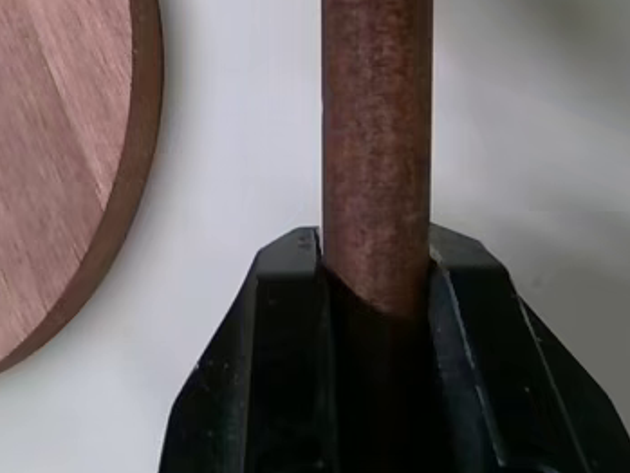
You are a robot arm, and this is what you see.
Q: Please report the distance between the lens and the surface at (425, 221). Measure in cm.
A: ~7.8 cm.
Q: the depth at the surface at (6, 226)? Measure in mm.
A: ~150 mm.
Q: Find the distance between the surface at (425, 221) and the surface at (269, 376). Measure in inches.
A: ~1.0 in.
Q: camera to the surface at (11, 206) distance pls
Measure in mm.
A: ~149 mm.
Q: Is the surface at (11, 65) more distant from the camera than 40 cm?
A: No.
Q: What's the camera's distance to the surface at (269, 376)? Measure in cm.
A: ~6.5 cm.
